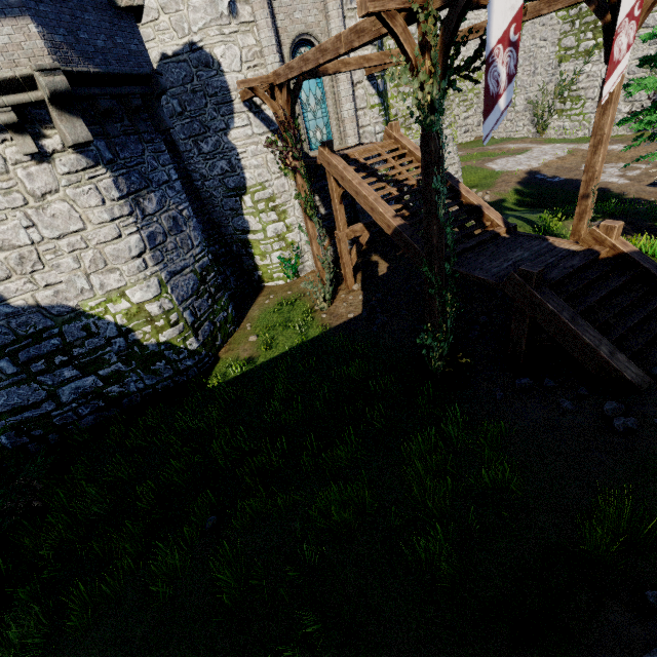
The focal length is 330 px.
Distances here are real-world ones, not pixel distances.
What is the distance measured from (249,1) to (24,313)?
12267 millimetres

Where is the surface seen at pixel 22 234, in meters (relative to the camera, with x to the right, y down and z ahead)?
(-7.32, -2.24, 7.84)

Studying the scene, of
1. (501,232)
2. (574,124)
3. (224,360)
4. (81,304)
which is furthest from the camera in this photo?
(574,124)

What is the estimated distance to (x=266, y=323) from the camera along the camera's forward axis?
1348cm

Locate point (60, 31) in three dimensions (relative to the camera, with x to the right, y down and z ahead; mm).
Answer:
(-5618, -6220, 6875)

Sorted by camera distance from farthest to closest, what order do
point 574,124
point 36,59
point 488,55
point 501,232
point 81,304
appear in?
point 574,124 > point 501,232 > point 81,304 > point 36,59 > point 488,55

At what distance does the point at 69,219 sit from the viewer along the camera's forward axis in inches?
321

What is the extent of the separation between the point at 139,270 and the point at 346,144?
35.0 feet

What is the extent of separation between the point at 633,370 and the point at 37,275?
13.4m

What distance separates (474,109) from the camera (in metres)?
31.3

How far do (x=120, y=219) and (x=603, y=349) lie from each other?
37.9 feet

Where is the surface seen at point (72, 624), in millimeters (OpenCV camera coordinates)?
(-4261, 4927, 5465)

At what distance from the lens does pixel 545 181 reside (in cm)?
1975

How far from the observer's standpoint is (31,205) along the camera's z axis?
773 cm

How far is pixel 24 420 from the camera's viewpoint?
9.42 meters

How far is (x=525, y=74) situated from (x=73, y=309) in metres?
37.7

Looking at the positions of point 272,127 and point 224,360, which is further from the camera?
point 272,127

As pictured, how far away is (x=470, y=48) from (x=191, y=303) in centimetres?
3480

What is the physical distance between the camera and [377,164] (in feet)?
53.4

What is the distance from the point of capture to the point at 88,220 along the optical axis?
8359 mm

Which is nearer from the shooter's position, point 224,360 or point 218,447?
point 218,447

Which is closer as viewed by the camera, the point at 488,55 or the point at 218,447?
the point at 488,55

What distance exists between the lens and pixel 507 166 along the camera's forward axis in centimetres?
2277
